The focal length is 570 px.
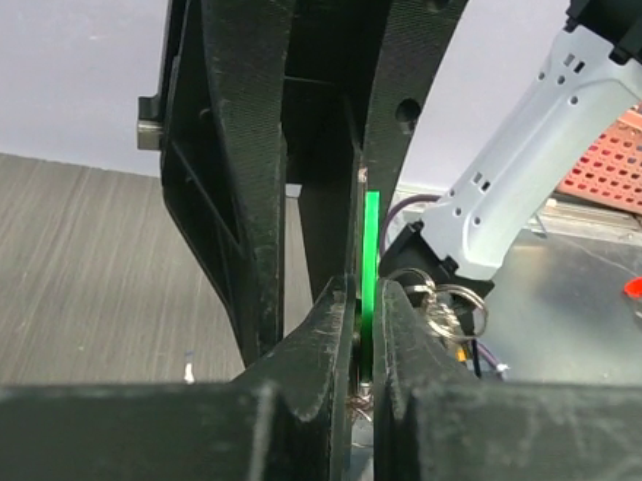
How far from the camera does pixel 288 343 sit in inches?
3.89

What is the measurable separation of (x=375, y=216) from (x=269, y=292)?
0.134 feet

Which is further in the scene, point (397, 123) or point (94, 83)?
point (94, 83)

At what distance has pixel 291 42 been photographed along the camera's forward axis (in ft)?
0.531

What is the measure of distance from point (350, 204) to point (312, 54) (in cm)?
4.6

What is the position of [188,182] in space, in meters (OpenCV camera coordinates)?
(-0.044, -0.019, 0.195)

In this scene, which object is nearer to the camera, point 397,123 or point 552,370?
point 397,123

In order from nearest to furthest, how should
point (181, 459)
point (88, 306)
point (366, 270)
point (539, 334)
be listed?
1. point (181, 459)
2. point (366, 270)
3. point (88, 306)
4. point (539, 334)

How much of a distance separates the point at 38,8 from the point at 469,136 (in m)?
0.528

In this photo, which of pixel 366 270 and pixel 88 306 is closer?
pixel 366 270

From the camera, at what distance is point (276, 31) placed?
5.41 inches

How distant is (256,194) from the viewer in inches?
5.97

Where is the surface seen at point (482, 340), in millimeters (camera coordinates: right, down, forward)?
(174, 107, 607)

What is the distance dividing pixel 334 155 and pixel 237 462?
0.147 metres

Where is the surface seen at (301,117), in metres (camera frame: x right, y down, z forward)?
(-0.006, -0.040, 0.185)

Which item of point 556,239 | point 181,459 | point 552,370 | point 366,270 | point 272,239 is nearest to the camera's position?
point 181,459

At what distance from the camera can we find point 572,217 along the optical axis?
850 mm

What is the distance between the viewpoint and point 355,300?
13.0 cm

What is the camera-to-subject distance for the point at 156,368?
0.494 m

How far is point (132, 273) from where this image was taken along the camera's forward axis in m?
0.568

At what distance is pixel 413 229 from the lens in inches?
18.21

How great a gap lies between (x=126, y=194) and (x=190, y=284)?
0.155m

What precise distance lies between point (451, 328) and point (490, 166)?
12.9 centimetres
